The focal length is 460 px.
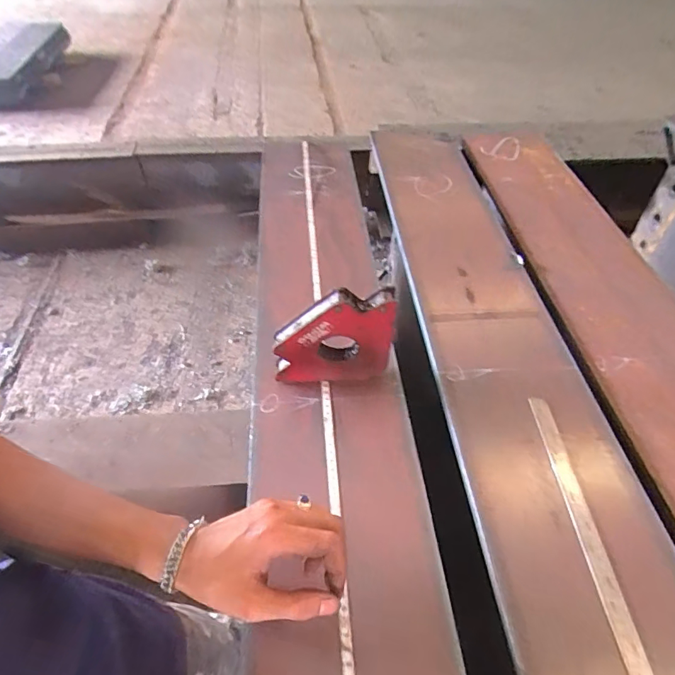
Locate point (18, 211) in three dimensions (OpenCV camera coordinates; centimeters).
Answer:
(-129.1, -50.9, 185.9)

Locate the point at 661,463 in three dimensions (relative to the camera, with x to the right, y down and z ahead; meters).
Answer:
(0.362, 0.141, 0.513)

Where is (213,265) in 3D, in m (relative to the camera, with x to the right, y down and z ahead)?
(-0.539, -0.314, 2.001)

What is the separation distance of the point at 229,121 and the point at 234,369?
1469 millimetres

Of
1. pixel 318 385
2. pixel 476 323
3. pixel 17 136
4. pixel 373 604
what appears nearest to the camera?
pixel 373 604

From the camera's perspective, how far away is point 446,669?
1.218 ft

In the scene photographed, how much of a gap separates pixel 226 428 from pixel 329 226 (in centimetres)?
58.7

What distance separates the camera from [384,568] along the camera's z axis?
0.422 meters

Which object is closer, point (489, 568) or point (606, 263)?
point (489, 568)

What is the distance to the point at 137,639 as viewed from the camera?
0.427 m

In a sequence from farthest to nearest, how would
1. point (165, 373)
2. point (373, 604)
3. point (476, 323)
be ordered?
point (165, 373) > point (476, 323) > point (373, 604)

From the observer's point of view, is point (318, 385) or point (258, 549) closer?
point (258, 549)

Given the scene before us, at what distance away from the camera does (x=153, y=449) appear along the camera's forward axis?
3.550 feet

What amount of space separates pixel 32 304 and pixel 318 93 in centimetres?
185.1

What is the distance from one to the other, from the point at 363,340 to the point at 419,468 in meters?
0.152

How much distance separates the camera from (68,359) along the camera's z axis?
168.5 cm

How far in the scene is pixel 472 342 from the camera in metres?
0.604

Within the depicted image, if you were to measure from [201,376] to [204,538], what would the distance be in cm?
138.8

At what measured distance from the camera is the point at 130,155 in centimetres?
175.9

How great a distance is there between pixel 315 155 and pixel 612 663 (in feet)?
2.831

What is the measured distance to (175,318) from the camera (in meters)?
1.888

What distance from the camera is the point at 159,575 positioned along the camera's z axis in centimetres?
34.9

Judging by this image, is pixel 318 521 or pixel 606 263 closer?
pixel 318 521
